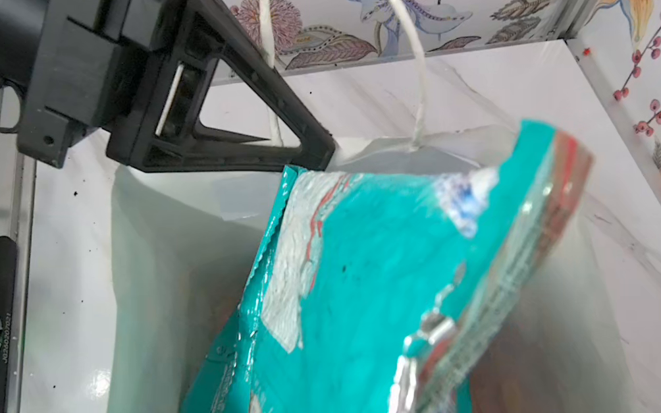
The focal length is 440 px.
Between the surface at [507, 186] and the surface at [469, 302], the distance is 17 mm.
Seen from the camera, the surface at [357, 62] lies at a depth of 676 mm.
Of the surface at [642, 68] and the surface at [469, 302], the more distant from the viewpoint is the surface at [642, 68].
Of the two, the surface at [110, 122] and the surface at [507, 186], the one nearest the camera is the surface at [507, 186].
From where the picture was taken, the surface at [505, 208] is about 64 mm away.
